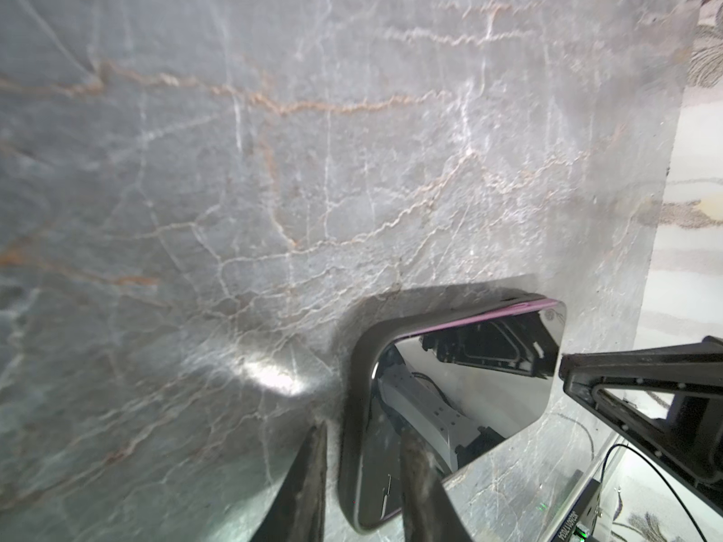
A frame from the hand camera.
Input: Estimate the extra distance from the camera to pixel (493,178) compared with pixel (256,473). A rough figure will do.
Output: 0.05 meters.
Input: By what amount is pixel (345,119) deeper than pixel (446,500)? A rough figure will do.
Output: 0.02 meters.
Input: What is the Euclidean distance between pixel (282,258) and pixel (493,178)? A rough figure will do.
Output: 0.11 meters.
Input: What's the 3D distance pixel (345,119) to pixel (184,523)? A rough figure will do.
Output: 0.11 meters.
